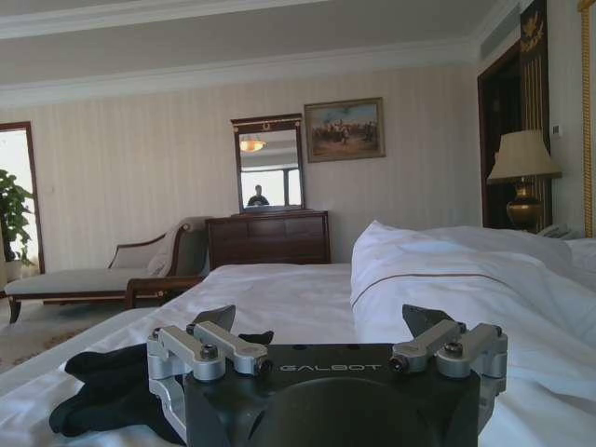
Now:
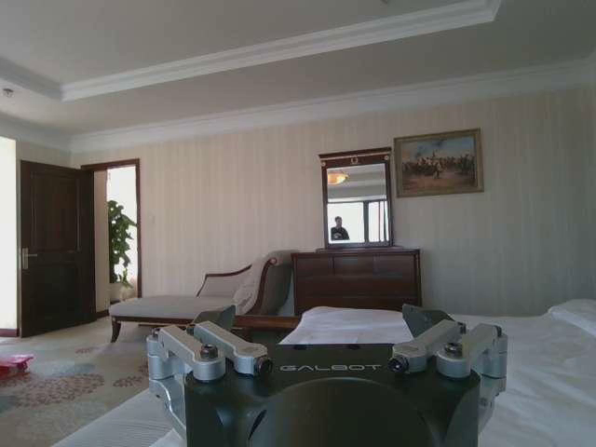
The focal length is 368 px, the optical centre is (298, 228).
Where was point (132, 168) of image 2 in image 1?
[22, 132]
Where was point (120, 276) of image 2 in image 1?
[18, 253]
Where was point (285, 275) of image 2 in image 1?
[200, 241]
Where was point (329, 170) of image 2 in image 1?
[243, 137]
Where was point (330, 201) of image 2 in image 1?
[243, 167]
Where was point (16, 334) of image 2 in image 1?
out of view
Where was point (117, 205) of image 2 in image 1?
[8, 175]
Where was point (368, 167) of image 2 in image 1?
[281, 133]
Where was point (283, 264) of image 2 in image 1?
[196, 231]
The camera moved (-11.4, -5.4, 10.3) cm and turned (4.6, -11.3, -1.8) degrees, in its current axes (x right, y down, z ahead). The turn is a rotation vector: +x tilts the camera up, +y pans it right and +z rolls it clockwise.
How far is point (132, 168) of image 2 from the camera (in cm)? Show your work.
In image 1: (22, 132)
Lens distortion: small
Corrected for the turn = (22, 132) rotated by (-4.6, 11.3, 1.8) degrees = (128, 165)
Shift in x = 128 − 132 = -4 px, too small to triangulate
Depth ≈ 473.9 cm
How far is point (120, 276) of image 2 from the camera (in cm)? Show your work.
In image 1: (18, 253)
Lens distortion: small
Corrected for the turn = (18, 253) rotated by (-4.6, 11.3, 1.8) degrees = (116, 272)
Shift in x = 116 − 120 = -4 px, too small to triangulate
Depth ≈ 505.6 cm
